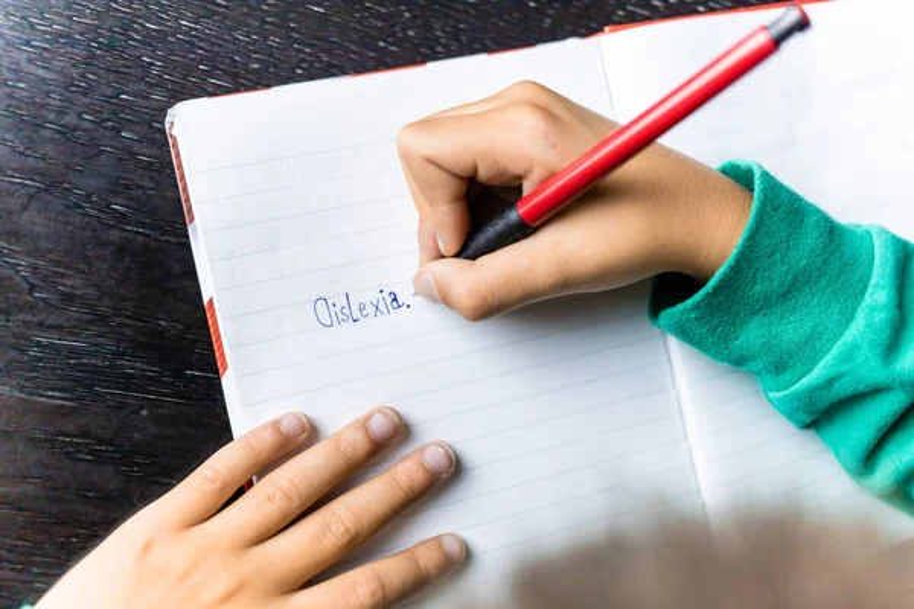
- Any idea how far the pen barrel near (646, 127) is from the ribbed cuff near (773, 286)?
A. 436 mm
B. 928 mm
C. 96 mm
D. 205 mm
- C
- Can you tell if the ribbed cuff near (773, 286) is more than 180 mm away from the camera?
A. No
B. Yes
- B
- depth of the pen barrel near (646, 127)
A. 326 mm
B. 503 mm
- A
